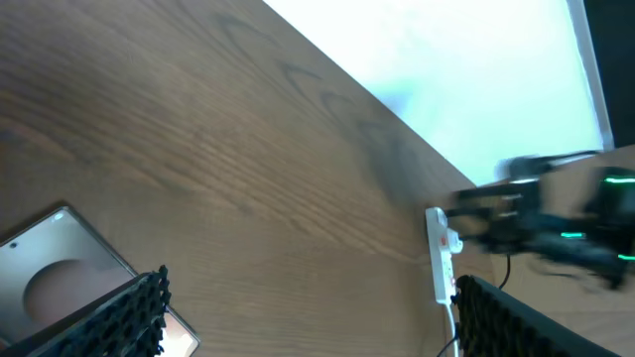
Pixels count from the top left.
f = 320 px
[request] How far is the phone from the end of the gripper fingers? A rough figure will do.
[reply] 24 cm.
